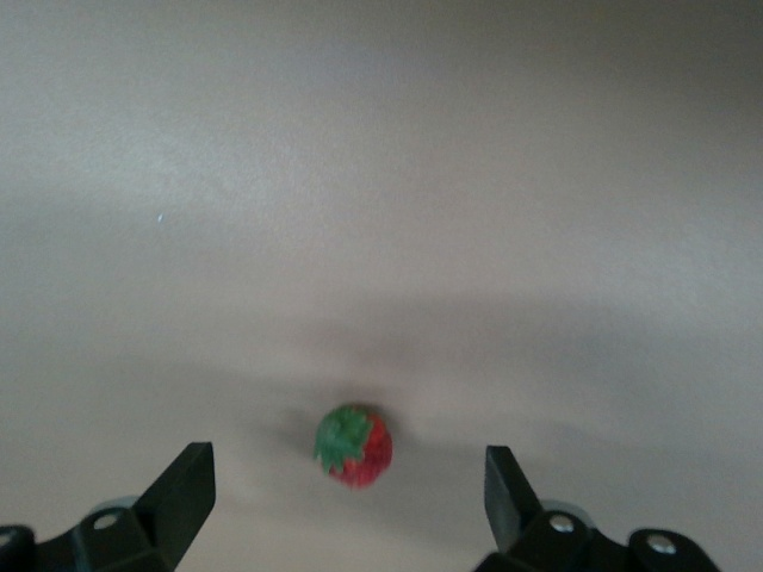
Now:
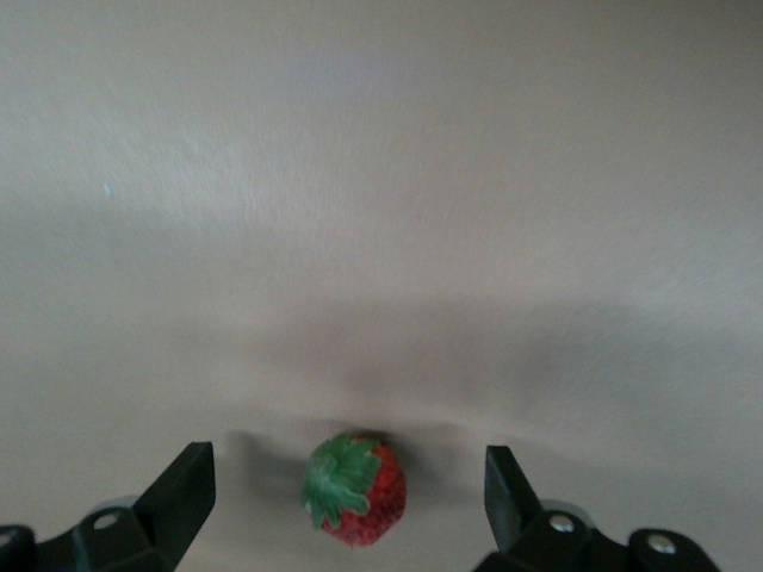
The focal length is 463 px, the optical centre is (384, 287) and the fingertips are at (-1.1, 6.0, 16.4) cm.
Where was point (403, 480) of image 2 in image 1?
[390, 440]
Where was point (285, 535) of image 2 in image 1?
[298, 479]
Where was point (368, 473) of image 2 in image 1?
[363, 434]
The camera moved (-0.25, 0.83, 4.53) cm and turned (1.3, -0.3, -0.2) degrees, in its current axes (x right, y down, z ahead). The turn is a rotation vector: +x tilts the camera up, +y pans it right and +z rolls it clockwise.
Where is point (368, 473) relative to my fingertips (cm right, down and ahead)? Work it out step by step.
In image 1: (363, 434)
Lens distortion: small, but the point shifts too little to triangulate reliably
Estimated depth ≈ 14.1 cm
Right of the camera = (x - centre x) × depth / focal length = (368 - 384) × 14.1 / 463 = -0.5 cm
Down from the camera = (y - centre y) × depth / focal length = (473 - 287) × 14.1 / 463 = 5.7 cm
Offset = (right, down, depth) - fingertips = (-0.5, 5.7, 14.1) - (-1.1, 6.0, 16.4) = (0.6, -0.3, -2.3) cm
Between the fingers? yes
